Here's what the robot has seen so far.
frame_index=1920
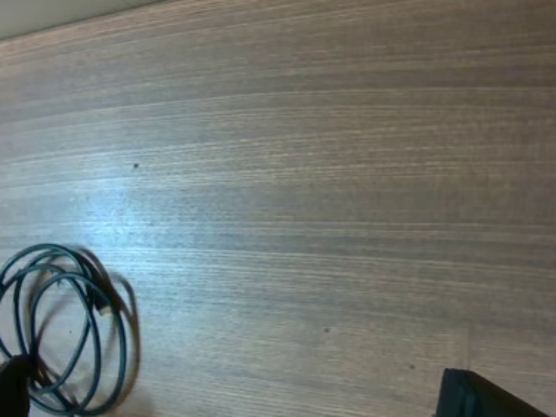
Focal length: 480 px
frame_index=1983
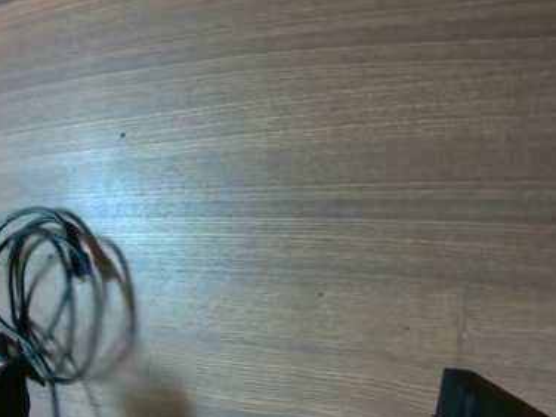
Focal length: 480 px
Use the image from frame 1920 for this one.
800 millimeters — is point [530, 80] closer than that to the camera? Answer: Yes.
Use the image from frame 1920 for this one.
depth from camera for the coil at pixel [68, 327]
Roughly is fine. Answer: About 437 millimeters.
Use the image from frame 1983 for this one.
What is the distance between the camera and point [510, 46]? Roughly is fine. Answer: About 332 millimeters.
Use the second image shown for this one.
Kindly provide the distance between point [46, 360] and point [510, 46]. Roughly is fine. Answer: About 460 millimeters.
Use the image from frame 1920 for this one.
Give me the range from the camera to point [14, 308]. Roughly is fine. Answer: About 458 millimeters.
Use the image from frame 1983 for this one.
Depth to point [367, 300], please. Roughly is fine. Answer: About 349 millimeters.
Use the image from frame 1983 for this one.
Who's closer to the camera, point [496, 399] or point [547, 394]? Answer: Point [496, 399].
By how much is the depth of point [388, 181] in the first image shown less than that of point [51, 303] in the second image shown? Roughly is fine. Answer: 73 millimeters.
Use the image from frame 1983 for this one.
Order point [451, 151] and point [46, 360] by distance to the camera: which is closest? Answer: Point [451, 151].
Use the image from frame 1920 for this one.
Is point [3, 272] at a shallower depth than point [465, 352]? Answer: No.
